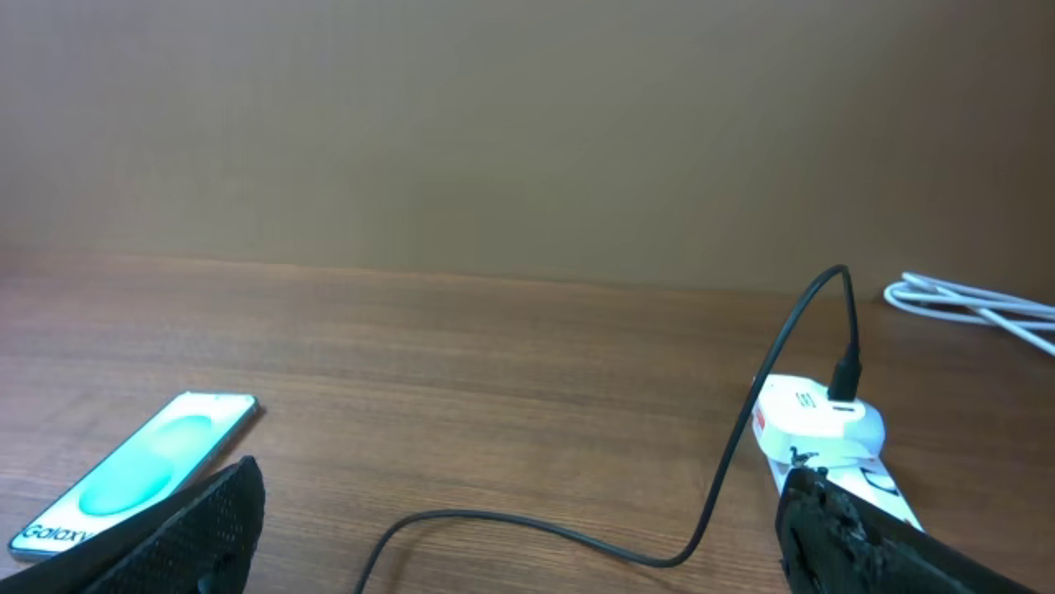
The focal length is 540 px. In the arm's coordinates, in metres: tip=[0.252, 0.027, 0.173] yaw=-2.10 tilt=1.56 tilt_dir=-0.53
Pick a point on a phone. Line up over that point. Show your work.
Phone: pixel (159, 459)
Going straight down, the gripper lands: below the image
Offset right in the image ≈ -0.240 m
Offset up in the image ≈ 0.200 m
Image right, in the arm's axes = (cos(yaw), sin(yaw)) = (cos(-2.10), sin(-2.10)) = (-0.505, -0.863)
Image up, in the arm's axes = (-sin(yaw), cos(yaw)) = (0.863, -0.505)
Move = offset right × image right + offset up × image up = -0.240 × (-0.505, -0.863) + 0.200 × (0.863, -0.505) = (0.294, 0.106) m
New position = tip + move = (0.252, 0.027) + (0.294, 0.106) = (0.546, 0.133) m
Distance to move = √(0.294² + 0.106²) = 0.313 m
Lined up before moving (within 0.02 m)? 0.313 ≥ 0.02, so no
